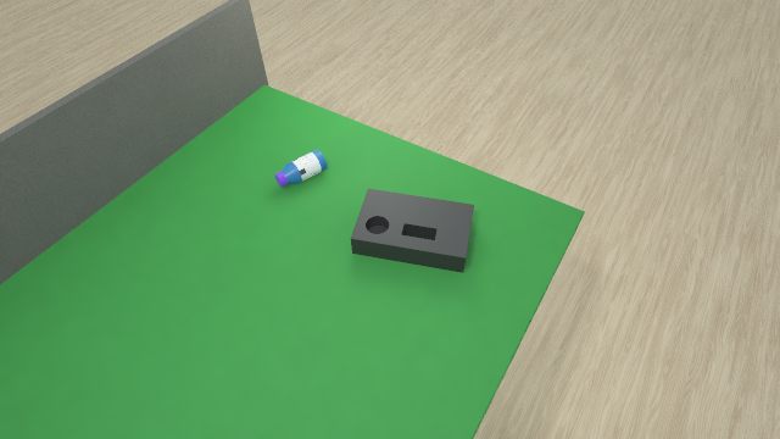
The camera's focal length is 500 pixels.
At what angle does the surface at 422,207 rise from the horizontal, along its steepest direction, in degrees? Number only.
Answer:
0
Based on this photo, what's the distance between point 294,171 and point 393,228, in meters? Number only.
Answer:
0.257
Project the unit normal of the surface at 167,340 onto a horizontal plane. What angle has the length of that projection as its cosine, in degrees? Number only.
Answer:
90
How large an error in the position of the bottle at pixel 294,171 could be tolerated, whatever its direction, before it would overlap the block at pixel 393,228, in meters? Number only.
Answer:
0.128
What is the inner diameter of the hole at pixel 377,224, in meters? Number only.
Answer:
0.044
